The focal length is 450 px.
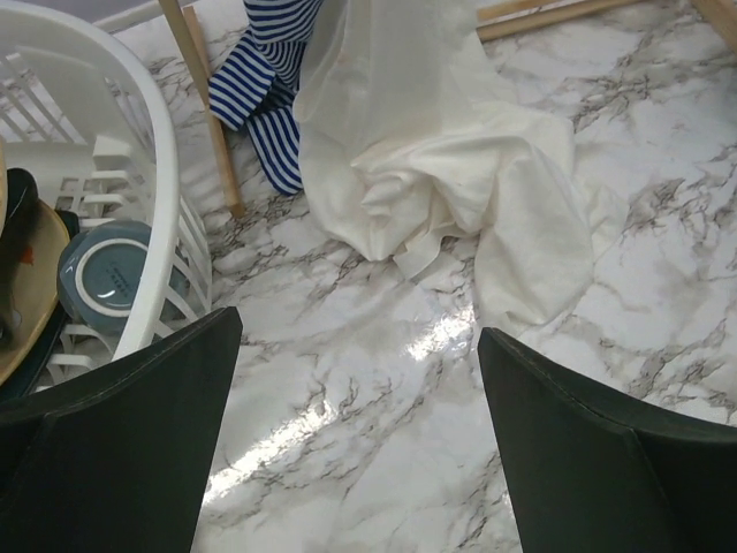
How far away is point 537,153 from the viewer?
346 mm

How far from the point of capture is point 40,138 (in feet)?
1.411

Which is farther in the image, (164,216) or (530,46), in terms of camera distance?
(530,46)

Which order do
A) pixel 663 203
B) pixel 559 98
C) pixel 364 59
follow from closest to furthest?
pixel 364 59 → pixel 663 203 → pixel 559 98

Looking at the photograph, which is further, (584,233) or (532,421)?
(584,233)

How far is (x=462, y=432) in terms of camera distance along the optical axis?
1.190 feet

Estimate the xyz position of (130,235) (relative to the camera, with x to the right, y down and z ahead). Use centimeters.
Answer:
(-14.5, -2.8, 27.0)

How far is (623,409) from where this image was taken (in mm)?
79

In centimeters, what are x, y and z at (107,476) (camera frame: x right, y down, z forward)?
(-4.7, 3.5, 8.0)

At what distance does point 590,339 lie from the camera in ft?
1.285

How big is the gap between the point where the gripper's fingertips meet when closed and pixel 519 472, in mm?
65

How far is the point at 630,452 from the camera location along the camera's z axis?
61 mm

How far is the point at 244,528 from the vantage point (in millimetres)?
336

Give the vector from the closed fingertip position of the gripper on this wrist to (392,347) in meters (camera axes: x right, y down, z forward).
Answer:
(0.024, 0.037, 0.238)

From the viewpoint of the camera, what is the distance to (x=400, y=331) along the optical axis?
39.3 cm

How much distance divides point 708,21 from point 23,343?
2.526 feet

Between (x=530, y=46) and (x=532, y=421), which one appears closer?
(x=532, y=421)

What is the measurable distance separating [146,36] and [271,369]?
0.421 m

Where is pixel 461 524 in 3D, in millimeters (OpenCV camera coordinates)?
(68, 184, 339)

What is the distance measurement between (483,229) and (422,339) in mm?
108

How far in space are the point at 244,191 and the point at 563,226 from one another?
11.57 inches

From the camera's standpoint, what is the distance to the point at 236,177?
44.7 cm

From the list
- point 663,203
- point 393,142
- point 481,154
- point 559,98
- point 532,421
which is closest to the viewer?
point 532,421

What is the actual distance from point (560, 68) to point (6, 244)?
0.558 metres

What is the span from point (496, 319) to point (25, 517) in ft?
1.154

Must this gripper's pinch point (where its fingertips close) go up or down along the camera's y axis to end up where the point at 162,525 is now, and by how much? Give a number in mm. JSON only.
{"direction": "down", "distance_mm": 36}

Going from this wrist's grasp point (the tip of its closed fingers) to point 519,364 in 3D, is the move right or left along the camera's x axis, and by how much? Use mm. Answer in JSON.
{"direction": "right", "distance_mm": 42}
